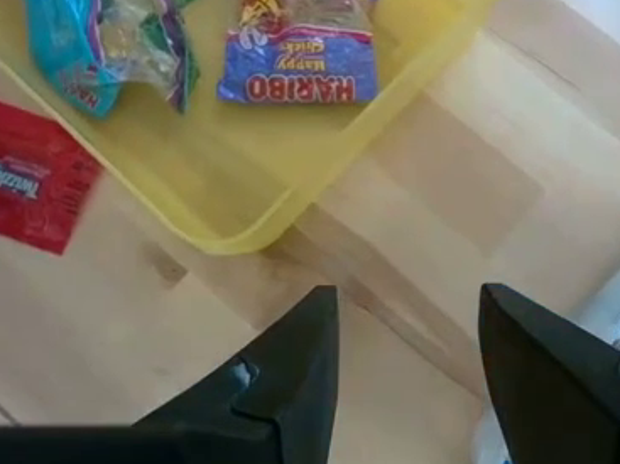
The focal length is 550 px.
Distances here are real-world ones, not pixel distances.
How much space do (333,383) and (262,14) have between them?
8.02 inches

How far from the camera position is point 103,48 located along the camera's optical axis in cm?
23.9

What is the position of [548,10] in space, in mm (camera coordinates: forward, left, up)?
(263, -120, 111)

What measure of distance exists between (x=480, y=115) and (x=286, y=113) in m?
0.090

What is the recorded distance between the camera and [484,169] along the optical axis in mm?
245

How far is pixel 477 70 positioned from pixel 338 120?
7.2 cm

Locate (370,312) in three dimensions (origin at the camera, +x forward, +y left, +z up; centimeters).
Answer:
(23.2, -2.6, -3.4)

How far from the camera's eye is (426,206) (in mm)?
242

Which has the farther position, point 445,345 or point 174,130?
point 174,130

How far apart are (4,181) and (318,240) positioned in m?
0.133

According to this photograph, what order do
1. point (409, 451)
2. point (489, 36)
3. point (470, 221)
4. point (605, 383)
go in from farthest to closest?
point (489, 36), point (470, 221), point (409, 451), point (605, 383)

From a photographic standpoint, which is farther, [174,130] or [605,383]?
[174,130]

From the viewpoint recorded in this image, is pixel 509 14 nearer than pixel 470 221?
No

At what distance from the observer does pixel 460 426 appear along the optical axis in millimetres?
220

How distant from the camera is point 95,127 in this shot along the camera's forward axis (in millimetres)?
253

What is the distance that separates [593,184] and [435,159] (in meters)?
0.075

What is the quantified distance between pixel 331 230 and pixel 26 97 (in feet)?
0.490

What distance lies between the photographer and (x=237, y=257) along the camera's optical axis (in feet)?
0.784

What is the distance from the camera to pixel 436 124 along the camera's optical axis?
0.821ft

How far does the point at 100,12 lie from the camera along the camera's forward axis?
24.0 cm

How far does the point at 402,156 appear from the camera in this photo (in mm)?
247

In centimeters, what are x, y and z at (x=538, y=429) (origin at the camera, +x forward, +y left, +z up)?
(8.0, -3.4, -3.0)

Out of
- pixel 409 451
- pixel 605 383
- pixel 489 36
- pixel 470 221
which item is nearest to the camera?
pixel 605 383
